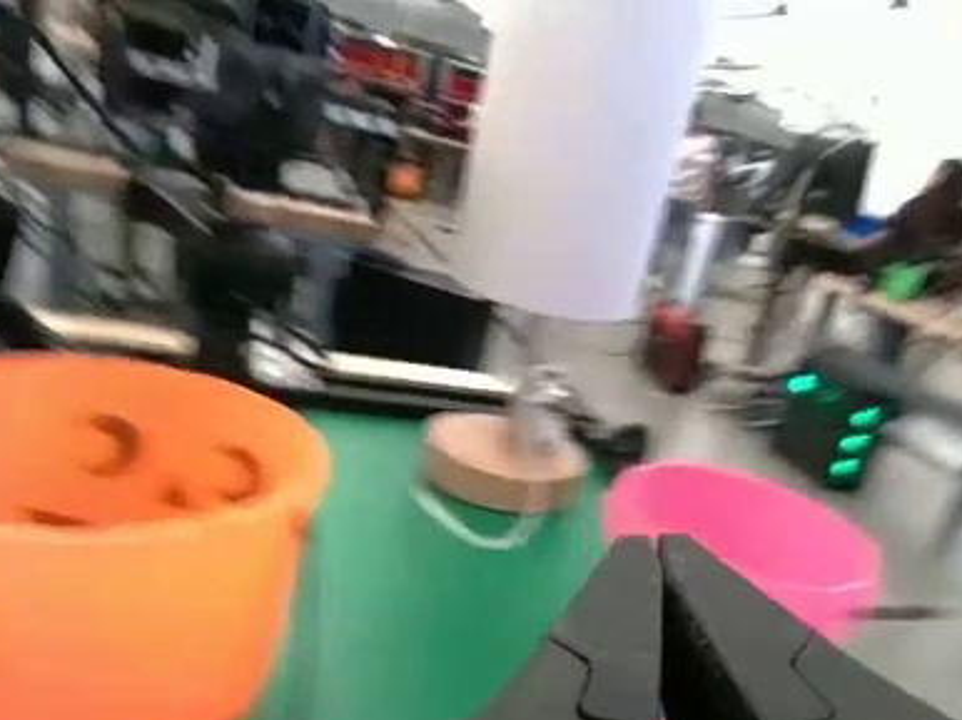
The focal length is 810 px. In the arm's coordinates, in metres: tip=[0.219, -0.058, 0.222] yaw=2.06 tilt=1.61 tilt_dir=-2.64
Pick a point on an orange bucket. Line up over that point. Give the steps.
Orange bucket: at (56, 499)
Spot straight below the gripper: below the image
Error right in the image ≈ -0.225 m
Error up in the image ≈ 0.268 m
Image right, in the arm's axes = (cos(yaw), sin(yaw)) = (cos(2.06), sin(2.06)) = (-0.470, 0.883)
Image up, in the arm's axes = (-sin(yaw), cos(yaw)) = (-0.883, -0.470)
Move = error right × image right + error up × image up = -0.225 × (-0.470, 0.883) + 0.268 × (-0.883, -0.470) = (-0.131, -0.325) m
Goal = tip + move = (0.219, -0.058) + (-0.131, -0.325) = (0.088, -0.383) m
Length of the move = √((-0.131)² + (-0.325)²) = 0.350 m
Lined up already (within 0.02 m)? 0.350 ≥ 0.02, so no
